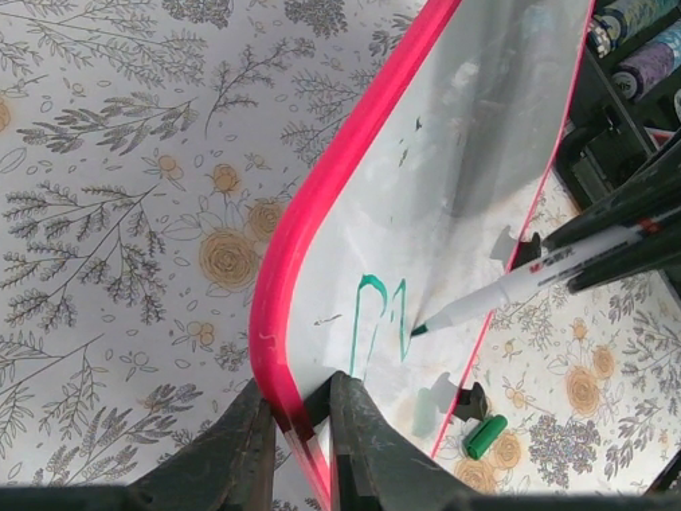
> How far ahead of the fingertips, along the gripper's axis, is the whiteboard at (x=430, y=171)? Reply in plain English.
0.058 m more.
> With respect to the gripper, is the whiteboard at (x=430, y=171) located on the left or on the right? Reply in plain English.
Right, as far as I can tell.
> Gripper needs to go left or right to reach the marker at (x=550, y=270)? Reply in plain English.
My answer: right.
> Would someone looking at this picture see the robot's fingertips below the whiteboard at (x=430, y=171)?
Yes.
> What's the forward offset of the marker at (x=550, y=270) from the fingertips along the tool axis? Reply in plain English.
The marker at (x=550, y=270) is 0.053 m ahead.
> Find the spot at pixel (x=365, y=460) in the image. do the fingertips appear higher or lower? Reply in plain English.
The fingertips are higher in the image.
